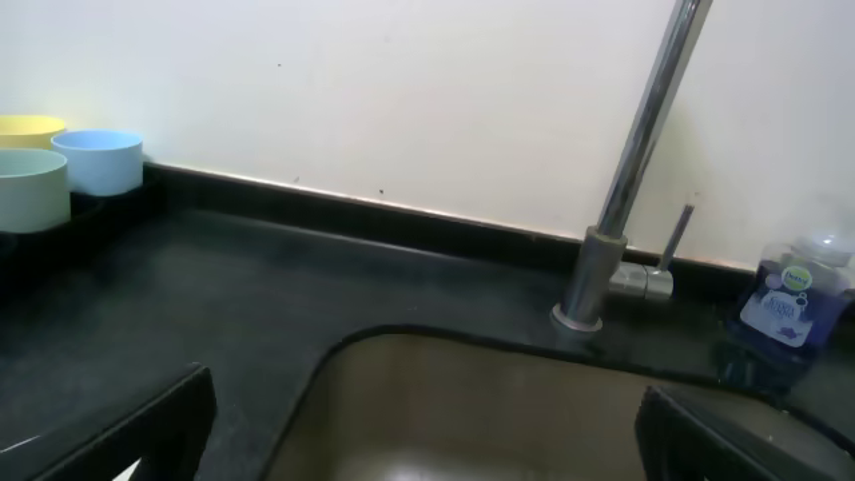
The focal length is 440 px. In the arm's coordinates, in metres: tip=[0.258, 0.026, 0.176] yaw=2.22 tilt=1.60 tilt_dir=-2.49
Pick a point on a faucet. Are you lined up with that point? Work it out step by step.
Faucet: at (628, 174)
Where the gripper would land if it went straight down: below the image
Error right in the image ≈ 0.165 m
Error up in the image ≈ 0.278 m
Image right, in the arm's axes = (cos(yaw), sin(yaw)) = (cos(2.22), sin(2.22)) = (-0.605, 0.797)
Image up, in the arm's axes = (-sin(yaw), cos(yaw)) = (-0.797, -0.605)
Move = error right × image right + error up × image up = 0.165 × (-0.605, 0.797) + 0.278 × (-0.797, -0.605) = (-0.321, -0.037) m
Target = tip + move = (0.258, 0.026) + (-0.321, -0.037) = (-0.063, -0.011) m
Length of the move = √((-0.321)² + (-0.037)²) = 0.323 m
Lined up (within 0.02 m)? 0.323 ≥ 0.02, so no
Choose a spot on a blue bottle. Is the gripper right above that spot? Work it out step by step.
Blue bottle: at (795, 301)
Where the gripper would land if it went straight down: below the image
Error right in the image ≈ 0.342 m
Error up in the image ≈ 0.260 m
Image right, in the arm's axes = (cos(yaw), sin(yaw)) = (cos(2.22), sin(2.22)) = (-0.605, 0.797)
Image up, in the arm's axes = (-sin(yaw), cos(yaw)) = (-0.797, -0.605)
Move = error right × image right + error up × image up = 0.342 × (-0.605, 0.797) + 0.260 × (-0.797, -0.605) = (-0.414, 0.115) m
Target = tip + move = (0.258, 0.026) + (-0.414, 0.115) = (-0.156, 0.141) m
Length of the move = √((-0.414)² + 0.115²) = 0.430 m
Lined up (within 0.02 m)? 0.430 ≥ 0.02, so no
